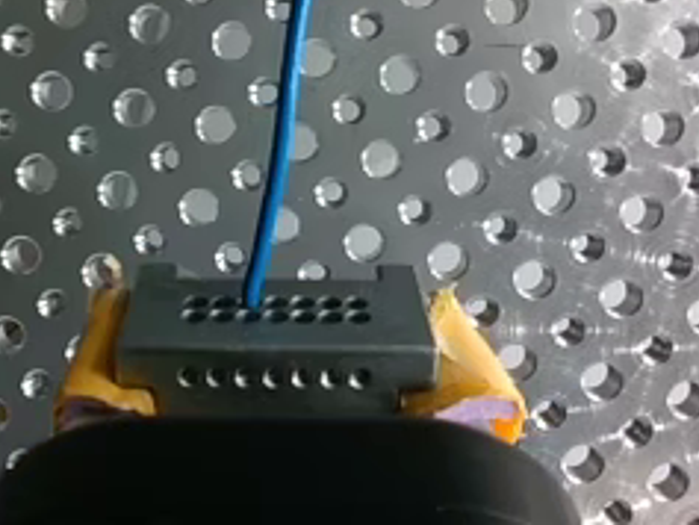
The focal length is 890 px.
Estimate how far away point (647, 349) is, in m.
0.21
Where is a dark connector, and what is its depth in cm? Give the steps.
Pixel: (275, 355)
Opposite edges: (119, 338), (435, 342)
Size in pixels = √((435 − 119)² + (342 − 338)²) = 316 px
Physical size ≈ 4.1 cm
Distance from the camera = focal length × physical size / size in pixels = 890 × 4.1 / 316 = 11.5 cm
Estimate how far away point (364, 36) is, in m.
0.21
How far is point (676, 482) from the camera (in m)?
0.21
